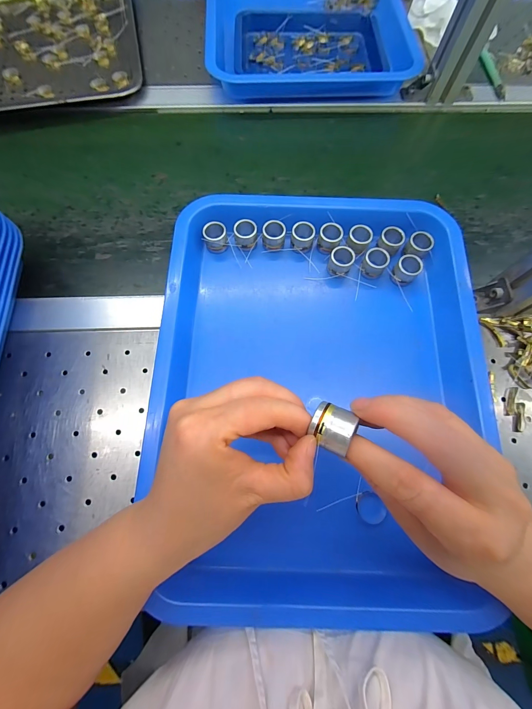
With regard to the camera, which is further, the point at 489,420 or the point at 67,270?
the point at 67,270

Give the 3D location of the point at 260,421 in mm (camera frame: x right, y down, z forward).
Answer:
(-3, 34, 150)

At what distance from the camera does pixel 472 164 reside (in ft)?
1.314

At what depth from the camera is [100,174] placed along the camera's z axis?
0.377 metres

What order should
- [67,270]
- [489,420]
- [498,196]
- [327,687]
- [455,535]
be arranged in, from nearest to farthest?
[455,535] → [327,687] → [489,420] → [67,270] → [498,196]

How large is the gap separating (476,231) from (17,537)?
576 mm

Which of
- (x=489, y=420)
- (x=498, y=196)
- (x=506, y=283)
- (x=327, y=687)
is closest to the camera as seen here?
(x=327, y=687)

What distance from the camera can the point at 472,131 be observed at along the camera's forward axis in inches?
16.94

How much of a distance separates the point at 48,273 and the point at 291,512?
362mm

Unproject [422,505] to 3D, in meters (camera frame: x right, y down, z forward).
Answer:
(0.071, 0.068, 0.133)

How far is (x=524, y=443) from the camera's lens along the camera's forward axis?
0.924ft

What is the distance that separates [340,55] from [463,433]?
0.579 metres

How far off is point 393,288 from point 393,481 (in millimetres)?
235

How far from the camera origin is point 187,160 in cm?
38.7

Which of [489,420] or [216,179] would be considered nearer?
[489,420]

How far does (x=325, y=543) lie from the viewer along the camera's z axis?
0.261 metres

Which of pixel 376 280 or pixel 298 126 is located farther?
pixel 298 126

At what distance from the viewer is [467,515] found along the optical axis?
13.0cm

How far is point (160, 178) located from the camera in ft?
1.237

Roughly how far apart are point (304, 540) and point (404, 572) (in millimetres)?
84

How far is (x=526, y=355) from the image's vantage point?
11.83 inches

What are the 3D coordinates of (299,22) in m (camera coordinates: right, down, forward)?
(0.052, -0.513, 0.453)

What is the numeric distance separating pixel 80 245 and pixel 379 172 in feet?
1.286
